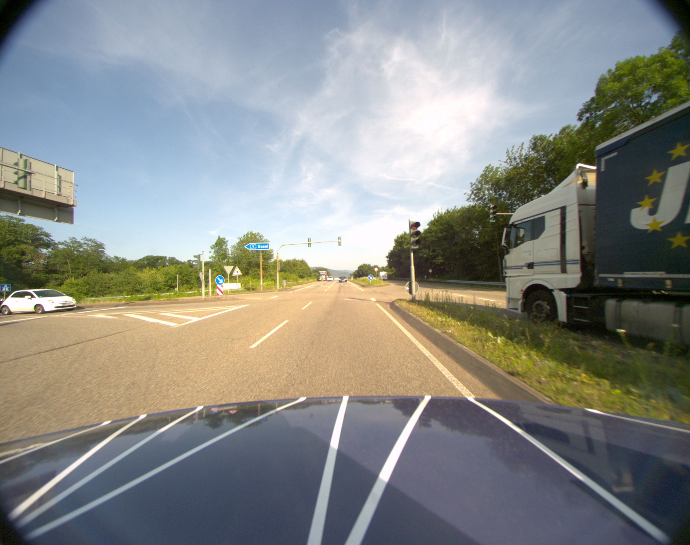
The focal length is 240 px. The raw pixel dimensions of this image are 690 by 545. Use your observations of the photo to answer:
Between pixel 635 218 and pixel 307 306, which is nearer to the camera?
pixel 635 218

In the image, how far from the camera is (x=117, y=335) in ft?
26.1

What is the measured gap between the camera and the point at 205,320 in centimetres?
999

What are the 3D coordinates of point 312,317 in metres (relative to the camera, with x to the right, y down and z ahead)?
(-1.34, 1.68, 9.57)

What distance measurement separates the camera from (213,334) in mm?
7550

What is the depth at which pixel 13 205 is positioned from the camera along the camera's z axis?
1328 centimetres

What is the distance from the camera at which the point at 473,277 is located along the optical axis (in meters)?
39.0

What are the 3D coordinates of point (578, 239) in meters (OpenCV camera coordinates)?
(5.12, -0.79, 5.34)

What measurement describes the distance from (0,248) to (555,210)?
128929 millimetres

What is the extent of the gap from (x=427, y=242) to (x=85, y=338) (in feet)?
156

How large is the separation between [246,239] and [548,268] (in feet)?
155

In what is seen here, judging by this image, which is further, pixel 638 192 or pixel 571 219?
pixel 571 219

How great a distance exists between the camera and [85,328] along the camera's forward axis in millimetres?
9386

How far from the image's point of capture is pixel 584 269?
18.2 feet

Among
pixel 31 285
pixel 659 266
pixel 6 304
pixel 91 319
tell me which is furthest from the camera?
pixel 31 285

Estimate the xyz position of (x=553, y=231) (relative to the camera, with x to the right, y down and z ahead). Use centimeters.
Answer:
(509, -106, 595)

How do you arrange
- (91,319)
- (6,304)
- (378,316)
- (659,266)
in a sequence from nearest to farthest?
(659,266) → (378,316) → (91,319) → (6,304)

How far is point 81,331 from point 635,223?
1578cm

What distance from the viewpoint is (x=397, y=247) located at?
7090 cm

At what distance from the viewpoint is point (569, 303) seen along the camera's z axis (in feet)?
18.3

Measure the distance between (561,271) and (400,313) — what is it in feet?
15.5

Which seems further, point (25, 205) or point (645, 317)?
point (25, 205)

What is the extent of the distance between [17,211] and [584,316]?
2516 centimetres
